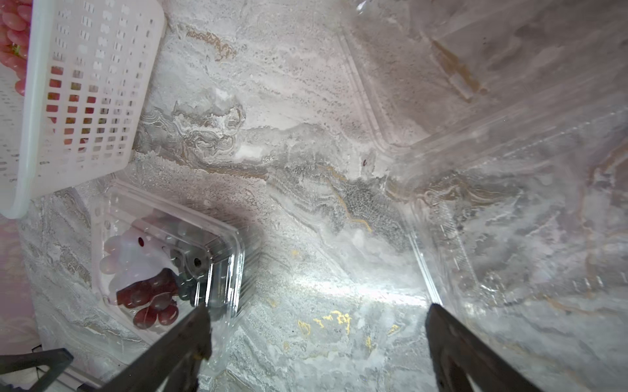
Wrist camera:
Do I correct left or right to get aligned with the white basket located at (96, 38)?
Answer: left
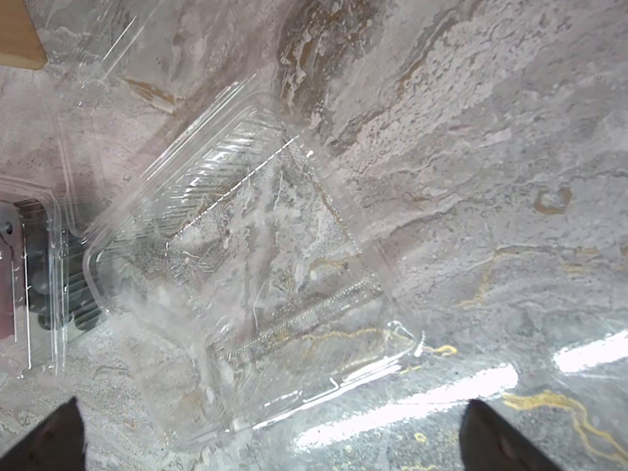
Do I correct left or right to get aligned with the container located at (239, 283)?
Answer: left
